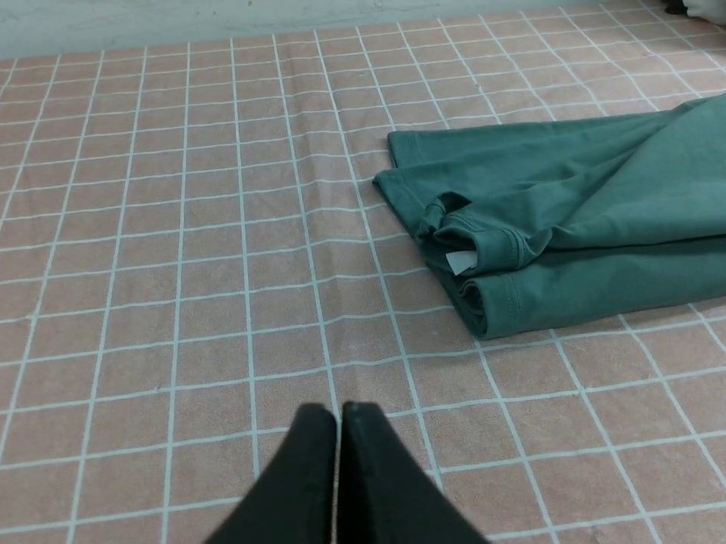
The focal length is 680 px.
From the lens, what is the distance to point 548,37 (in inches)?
29.27

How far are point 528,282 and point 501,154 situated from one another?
0.611ft

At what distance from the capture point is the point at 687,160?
0.50m

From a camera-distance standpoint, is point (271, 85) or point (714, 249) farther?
point (271, 85)

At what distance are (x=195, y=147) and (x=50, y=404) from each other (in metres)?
0.28

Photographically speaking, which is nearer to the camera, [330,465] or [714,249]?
[330,465]

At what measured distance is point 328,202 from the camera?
20.85 inches

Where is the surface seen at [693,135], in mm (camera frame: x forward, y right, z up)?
(517, 240, 100)

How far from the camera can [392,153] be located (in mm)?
578

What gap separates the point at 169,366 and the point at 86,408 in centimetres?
5.3

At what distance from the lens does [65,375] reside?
41.1cm

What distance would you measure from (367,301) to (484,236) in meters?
0.09

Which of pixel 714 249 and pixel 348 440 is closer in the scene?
pixel 348 440

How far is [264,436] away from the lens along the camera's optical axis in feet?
1.24

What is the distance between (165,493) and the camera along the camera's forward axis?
352mm

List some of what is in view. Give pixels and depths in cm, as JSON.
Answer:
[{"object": "white label", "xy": [461, 261], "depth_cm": 42.6}]

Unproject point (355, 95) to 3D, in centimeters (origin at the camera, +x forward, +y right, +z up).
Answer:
(65.9, -0.8, 17.0)

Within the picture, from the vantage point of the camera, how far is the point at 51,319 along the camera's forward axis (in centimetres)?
44.5
